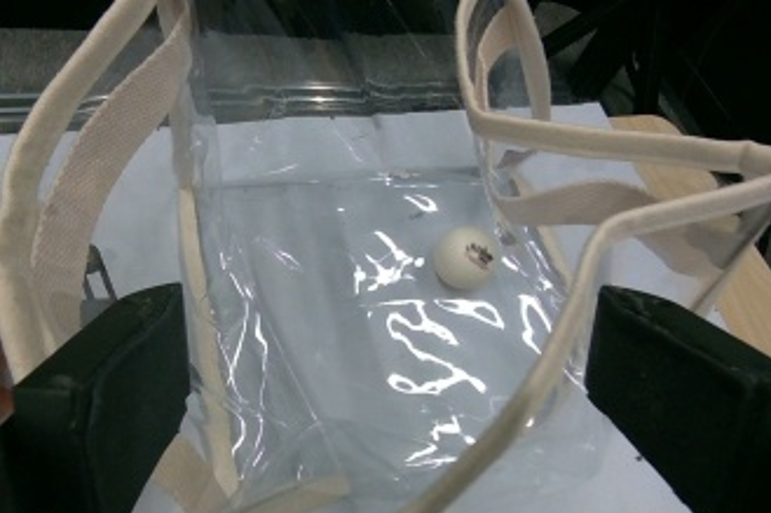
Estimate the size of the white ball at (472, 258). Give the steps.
Real span ~ 4.4 cm
Edges: (434, 258), (495, 258)
Span in the image = 495 - 434 = 61 px
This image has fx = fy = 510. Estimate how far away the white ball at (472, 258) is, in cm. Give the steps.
Depth = focal length * real span / span in the image = 510 * 4.4 / 61 = 36.8 cm
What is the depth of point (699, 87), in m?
1.286
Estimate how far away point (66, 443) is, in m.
0.062
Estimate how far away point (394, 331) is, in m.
0.317
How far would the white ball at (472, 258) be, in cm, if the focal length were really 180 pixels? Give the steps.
Depth = focal length * real span / span in the image = 180 * 4.4 / 61 = 13.0 cm
